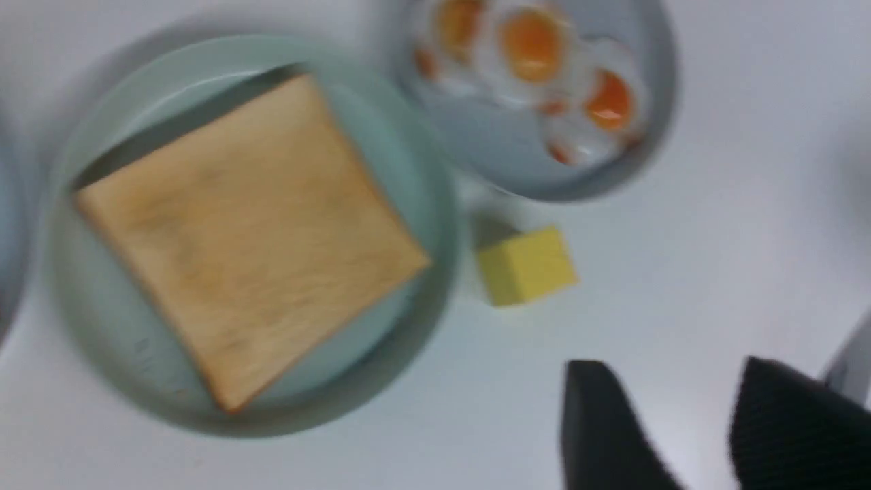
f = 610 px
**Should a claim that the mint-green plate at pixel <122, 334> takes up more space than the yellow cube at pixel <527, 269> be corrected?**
no

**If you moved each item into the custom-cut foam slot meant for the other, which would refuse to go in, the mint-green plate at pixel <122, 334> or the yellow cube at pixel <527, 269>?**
the mint-green plate

